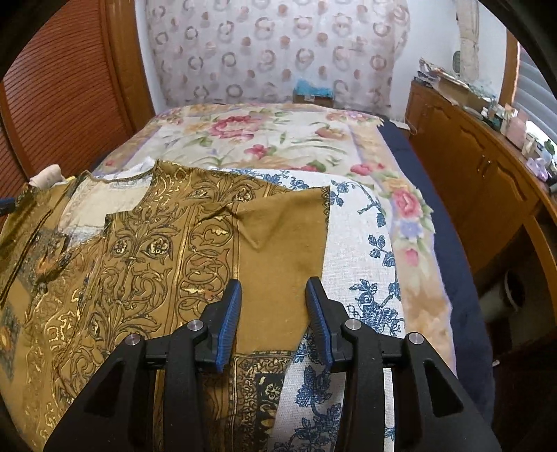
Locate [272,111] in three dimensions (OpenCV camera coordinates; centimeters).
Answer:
(0.0, -65.4, 104.6)

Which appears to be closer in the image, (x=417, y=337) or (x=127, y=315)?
(x=417, y=337)

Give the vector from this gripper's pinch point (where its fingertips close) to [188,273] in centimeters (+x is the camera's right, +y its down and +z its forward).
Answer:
(-5.6, -0.9, 0.2)

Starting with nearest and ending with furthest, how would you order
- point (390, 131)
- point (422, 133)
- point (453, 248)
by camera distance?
point (453, 248) → point (390, 131) → point (422, 133)

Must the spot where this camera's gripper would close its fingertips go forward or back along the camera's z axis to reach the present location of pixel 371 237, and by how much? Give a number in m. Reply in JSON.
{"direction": "forward", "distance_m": 0.023}

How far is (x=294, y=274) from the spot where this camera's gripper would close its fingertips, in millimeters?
16

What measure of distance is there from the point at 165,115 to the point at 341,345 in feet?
4.724

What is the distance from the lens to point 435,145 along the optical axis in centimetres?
112.2

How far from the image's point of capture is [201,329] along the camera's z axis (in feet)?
0.250

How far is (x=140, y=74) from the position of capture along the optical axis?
1272 mm

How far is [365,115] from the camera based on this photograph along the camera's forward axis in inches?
40.52

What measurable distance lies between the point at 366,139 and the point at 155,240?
37.02 inches

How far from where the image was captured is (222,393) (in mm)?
86

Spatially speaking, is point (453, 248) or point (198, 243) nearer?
point (198, 243)

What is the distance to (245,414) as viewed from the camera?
0.260 feet

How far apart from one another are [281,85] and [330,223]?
1859 mm

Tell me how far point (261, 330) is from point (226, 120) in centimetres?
111.7

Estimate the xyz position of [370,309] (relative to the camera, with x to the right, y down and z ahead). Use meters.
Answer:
(0.061, 0.049, 0.117)

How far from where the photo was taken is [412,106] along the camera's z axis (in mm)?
1375

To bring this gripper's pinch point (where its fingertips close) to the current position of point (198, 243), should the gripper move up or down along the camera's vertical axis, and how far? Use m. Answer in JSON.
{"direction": "up", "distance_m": 0.028}

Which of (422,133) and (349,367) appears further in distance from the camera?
(422,133)

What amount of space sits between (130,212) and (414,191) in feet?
2.460

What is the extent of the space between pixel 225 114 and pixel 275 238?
1154 millimetres

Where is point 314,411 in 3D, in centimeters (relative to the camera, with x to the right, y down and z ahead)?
(2.2, 9.5, 8.1)

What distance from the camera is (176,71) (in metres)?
1.447

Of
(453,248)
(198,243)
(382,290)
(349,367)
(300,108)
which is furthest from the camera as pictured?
(300,108)

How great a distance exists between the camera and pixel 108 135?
2.745 feet
